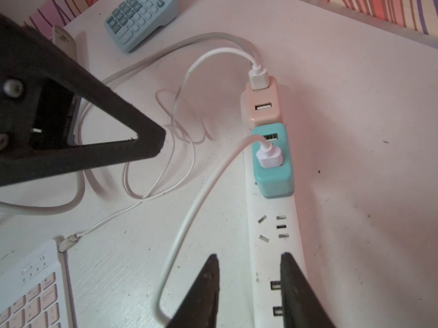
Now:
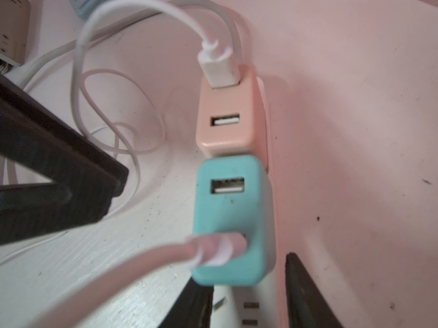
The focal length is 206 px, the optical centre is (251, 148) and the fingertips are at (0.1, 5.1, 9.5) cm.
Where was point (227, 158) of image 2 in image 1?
[266, 125]
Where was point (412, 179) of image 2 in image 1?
[377, 141]
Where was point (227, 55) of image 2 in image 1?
[264, 71]
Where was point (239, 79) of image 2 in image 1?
[268, 84]
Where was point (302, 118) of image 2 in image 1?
[302, 110]
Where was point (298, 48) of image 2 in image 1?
[295, 64]
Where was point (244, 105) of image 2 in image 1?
[273, 98]
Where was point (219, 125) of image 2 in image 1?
[260, 109]
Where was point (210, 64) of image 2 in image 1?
[255, 77]
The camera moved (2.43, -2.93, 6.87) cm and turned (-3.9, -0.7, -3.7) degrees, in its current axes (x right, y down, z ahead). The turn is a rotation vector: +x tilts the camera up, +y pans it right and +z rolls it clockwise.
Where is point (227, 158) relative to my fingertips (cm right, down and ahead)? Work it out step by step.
In image 1: (266, 125)
Lens distortion: small
Without the rotation = (266, 125) rotated by (3.9, 0.7, 3.7) degrees = (271, 112)
Parallax in y = 112 - 158 = -46 px
Pixels from centre = 112 - 148 = -36 px
Depth = (focal length · move down - pixels from centre · move ahead) / parallax = (206 · (-2.93) - (-36) · 6.87) / (-46) = (-603.58 - (-247.32)) / (-46) = -356.26 / (-46) = 7.7 cm
Right of the camera = (x - centre x) · depth / focal length = (227 - 251) · 7.7 / 206 = -0.9 cm
Down from the camera = (y - centre y) · depth / focal length = (158 - 148) · 7.7 / 206 = 0.4 cm
From the fingertips = (right, down, depth) - fingertips = (-0.9, 0.4, 7.7) - (0.1, 5.1, 9.5) = (-1.0, -4.7, -1.8) cm
Between the fingers? no
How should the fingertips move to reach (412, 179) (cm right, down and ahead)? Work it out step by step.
In image 1: (377, 141)
Lens distortion: small
Without the rotation = (377, 141) rotated by (3.9, 0.7, 3.7) degrees = (382, 135)
Parallax in y = 135 - 179 = -44 px
Pixels from centre = 135 - 148 = -13 px
Depth = (focal length · move down - pixels from centre · move ahead) / parallax = (206 · (-2.93) - (-13) · 6.87) / (-44) = (-603.58 - (-89.31)) / (-44) = -514.27 / (-44) = 11.7 cm
Right of the camera = (x - centre x) · depth / focal length = (412 - 251) · 11.7 / 206 = 9.1 cm
Down from the camera = (y - centre y) · depth / focal length = (179 - 148) · 11.7 / 206 = 1.8 cm
From the fingertips = (right, down, depth) - fingertips = (9.1, 1.8, 11.7) - (0.1, 5.1, 9.5) = (9.0, -3.3, 2.2) cm
Between the fingers? no
